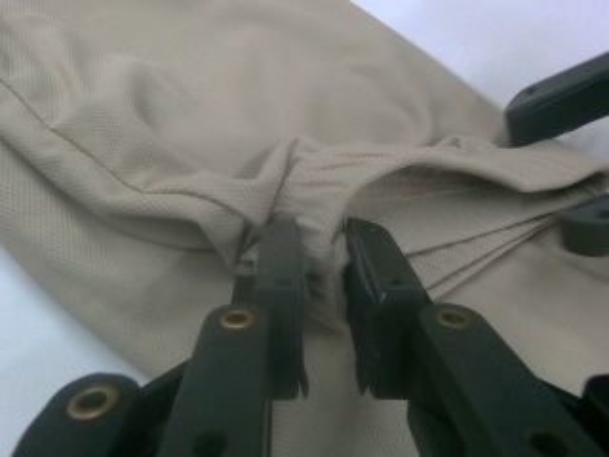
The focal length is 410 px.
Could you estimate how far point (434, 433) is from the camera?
6.6 centimetres

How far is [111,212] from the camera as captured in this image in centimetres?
10.6

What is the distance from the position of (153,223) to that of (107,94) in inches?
2.16

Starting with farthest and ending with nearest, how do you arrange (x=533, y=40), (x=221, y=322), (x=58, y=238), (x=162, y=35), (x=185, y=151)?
(x=533, y=40) > (x=162, y=35) > (x=185, y=151) > (x=58, y=238) > (x=221, y=322)

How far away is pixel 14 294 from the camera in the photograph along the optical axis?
109 millimetres

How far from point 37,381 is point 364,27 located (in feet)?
0.63

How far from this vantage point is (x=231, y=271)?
0.12 meters

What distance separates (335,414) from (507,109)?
13.3 cm

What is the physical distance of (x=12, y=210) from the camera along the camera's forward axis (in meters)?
0.10

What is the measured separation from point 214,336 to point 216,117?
0.11m

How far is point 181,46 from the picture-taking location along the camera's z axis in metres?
0.17

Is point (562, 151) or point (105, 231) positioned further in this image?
point (562, 151)

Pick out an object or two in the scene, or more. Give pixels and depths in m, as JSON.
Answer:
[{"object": "garment", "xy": [164, 122], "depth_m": 0.142}]

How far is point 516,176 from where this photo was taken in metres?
0.13

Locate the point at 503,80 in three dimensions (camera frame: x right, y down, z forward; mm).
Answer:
(103, -77, 219)

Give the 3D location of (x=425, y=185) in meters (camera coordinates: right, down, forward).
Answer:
(0.041, -0.014, 0.142)

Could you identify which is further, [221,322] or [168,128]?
[168,128]

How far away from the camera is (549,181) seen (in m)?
0.14
